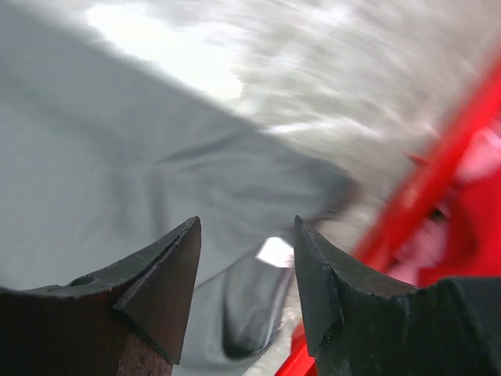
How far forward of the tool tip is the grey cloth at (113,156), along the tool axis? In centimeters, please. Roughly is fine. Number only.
12

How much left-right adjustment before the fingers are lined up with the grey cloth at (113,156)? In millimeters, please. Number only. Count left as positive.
+127

